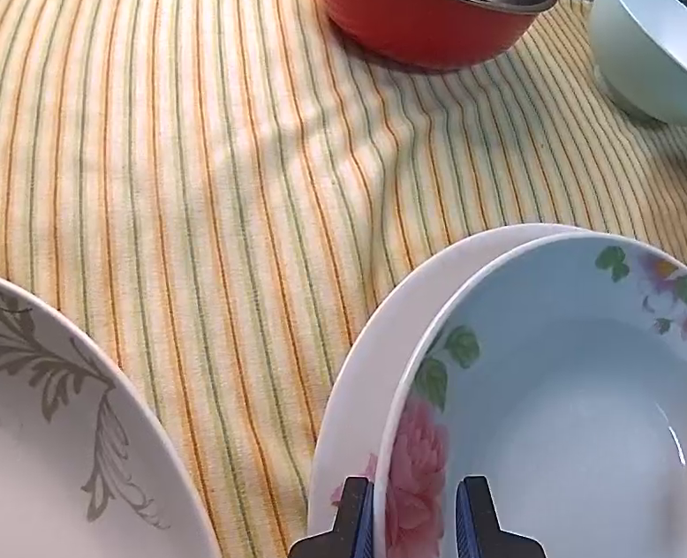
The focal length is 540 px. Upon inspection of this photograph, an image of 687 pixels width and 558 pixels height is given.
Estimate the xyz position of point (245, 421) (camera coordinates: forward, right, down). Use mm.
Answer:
(146, -28, 39)

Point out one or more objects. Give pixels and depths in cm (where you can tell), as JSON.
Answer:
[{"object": "pale blue bowl", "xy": [671, 44]}, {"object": "striped cloth", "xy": [118, 138], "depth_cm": 17.4}, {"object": "plain white plate", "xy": [358, 384], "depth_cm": 13.1}]

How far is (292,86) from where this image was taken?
0.204 meters

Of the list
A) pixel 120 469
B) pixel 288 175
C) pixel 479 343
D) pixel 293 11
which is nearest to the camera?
pixel 120 469

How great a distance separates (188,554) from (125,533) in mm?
21

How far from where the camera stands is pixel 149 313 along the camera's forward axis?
0.152m

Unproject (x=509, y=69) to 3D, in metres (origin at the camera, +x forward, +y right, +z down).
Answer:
(0.252, 0.080, -0.108)

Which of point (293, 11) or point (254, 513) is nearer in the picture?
point (254, 513)

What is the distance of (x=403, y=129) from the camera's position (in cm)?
20.7

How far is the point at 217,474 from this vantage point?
5.42 inches

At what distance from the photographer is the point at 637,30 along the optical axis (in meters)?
0.221

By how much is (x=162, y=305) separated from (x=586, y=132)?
8.44 inches

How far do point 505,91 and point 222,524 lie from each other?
0.218 metres

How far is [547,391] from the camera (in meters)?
0.160

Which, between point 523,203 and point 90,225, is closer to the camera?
point 90,225

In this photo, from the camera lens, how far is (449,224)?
198 millimetres

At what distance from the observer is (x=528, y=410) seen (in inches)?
6.16

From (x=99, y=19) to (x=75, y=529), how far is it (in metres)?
0.194
